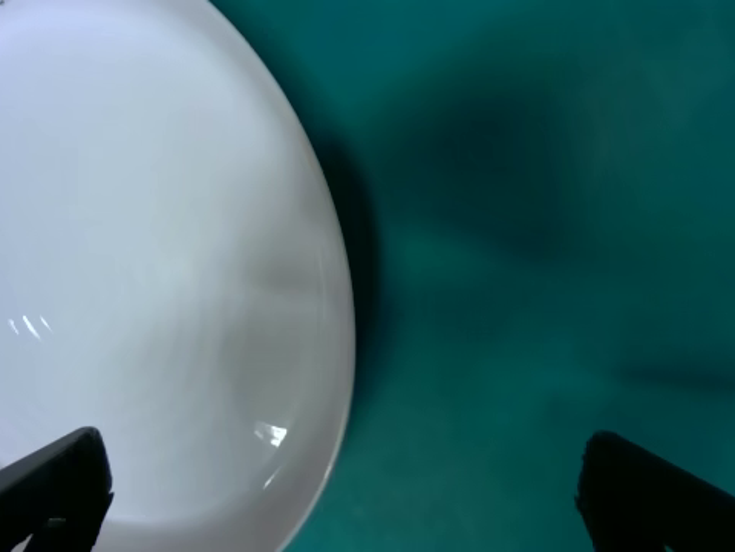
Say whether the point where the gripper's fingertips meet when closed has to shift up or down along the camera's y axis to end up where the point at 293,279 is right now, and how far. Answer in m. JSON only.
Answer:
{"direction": "up", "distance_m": 0.033}

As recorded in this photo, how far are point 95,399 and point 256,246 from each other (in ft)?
0.252

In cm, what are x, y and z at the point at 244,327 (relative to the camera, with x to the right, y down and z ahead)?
(-3.3, 1.4, 13.3)

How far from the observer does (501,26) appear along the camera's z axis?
10.8 cm

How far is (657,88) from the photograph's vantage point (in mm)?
104

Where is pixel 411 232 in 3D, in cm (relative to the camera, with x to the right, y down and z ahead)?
(1.0, -1.1, 12.1)

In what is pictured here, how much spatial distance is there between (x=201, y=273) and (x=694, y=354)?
120 mm

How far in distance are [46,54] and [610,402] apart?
0.563 ft

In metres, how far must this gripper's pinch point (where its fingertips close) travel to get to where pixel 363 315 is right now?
0.042

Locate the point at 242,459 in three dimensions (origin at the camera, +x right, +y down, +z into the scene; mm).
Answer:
(-36, 53, 142)

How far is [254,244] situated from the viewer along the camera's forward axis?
0.126m

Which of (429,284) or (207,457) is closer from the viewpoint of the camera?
(429,284)

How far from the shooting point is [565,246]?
114 mm

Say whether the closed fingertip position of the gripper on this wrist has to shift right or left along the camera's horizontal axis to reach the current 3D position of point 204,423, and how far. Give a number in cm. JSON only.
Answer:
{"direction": "left", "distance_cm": 4.3}

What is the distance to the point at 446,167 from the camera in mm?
117

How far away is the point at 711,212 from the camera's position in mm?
107

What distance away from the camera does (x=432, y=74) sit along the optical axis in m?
0.113

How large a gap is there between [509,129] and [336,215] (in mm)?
45

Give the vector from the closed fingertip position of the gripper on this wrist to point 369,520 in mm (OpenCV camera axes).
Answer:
(5, 35, 46)

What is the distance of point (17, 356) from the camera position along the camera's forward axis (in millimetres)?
155

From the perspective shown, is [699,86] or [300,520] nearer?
[699,86]

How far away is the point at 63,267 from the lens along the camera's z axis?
0.143 meters

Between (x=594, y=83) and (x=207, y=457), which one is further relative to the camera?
(x=207, y=457)

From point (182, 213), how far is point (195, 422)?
61 mm

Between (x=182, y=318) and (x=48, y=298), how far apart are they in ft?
0.158
